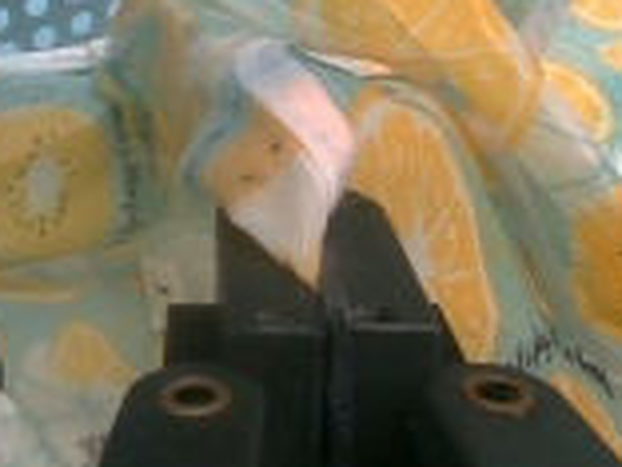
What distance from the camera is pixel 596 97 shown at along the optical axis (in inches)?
13.45

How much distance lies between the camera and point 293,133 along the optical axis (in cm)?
10.4

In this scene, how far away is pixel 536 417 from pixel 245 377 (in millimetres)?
23

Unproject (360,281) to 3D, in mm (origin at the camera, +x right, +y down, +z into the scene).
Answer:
(5, 5, 87)

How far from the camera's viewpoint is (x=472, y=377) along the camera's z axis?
75mm

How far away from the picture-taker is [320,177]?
0.099 metres

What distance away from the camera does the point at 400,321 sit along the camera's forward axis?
0.260 feet

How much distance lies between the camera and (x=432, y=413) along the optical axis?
0.071 metres

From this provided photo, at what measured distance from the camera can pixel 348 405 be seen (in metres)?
0.079

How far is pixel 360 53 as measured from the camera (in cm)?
16.3

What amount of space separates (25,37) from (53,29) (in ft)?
0.035

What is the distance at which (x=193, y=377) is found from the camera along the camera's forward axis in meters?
0.073

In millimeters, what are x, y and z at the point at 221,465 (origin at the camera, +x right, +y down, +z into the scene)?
(-7, 17, 63)

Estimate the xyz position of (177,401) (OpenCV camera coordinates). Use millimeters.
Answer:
(-11, 14, 71)
